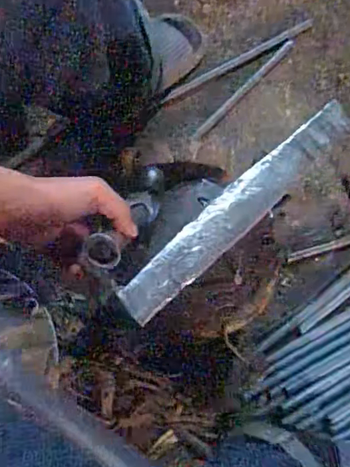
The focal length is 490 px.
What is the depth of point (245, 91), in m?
0.841
